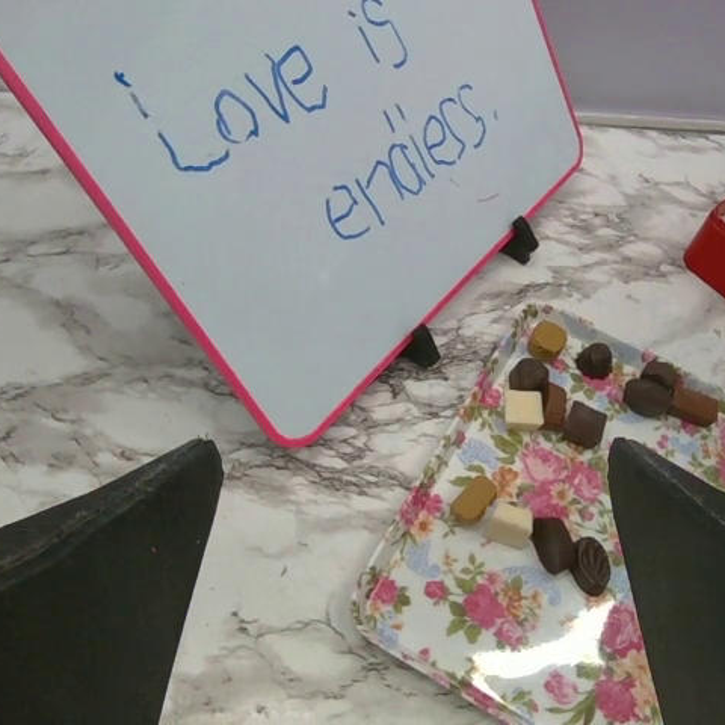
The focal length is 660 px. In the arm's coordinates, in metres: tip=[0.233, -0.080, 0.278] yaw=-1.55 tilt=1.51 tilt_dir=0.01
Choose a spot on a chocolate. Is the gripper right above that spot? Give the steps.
Chocolate: at (591, 567)
Spot straight below the gripper: (350, 689)
Offset right in the picture ≈ 0.143 m
Offset up in the picture ≈ 0.070 m
Picture right, in the arm's axes = (cos(yaw), sin(yaw)) = (cos(-1.55), sin(-1.55)) = (0.021, -1.000)
Picture up, in the arm's axes = (-sin(yaw), cos(yaw)) = (1.000, 0.021)
Move = offset right × picture right + offset up × picture up = 0.143 × (0.021, -1.000) + 0.070 × (1.000, 0.021) = (0.073, -0.142) m
Goal = tip + move = (0.233, -0.080) + (0.073, -0.142) = (0.306, -0.222) m
Distance to move = √(0.073² + (-0.142)²) = 0.160 m
Lined up (within 0.02 m)? 0.160 ≥ 0.02, so no
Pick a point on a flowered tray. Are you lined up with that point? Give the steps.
Flowered tray: at (493, 626)
Spot straight below the gripper: (350, 689)
Offset right in the picture ≈ 0.083 m
Offset up in the picture ≈ 0.036 m
Picture right, in the arm's axes = (cos(yaw), sin(yaw)) = (cos(-1.55), sin(-1.55)) = (0.021, -1.000)
Picture up, in the arm's axes = (-sin(yaw), cos(yaw)) = (1.000, 0.021)
Move = offset right × picture right + offset up × picture up = 0.083 × (0.021, -1.000) + 0.036 × (1.000, 0.021) = (0.038, -0.082) m
Goal = tip + move = (0.233, -0.080) + (0.038, -0.082) = (0.271, -0.162) m
Distance to move = √(0.038² + (-0.082)²) = 0.090 m
Lined up (within 0.02 m)? 0.090 ≥ 0.02, so no
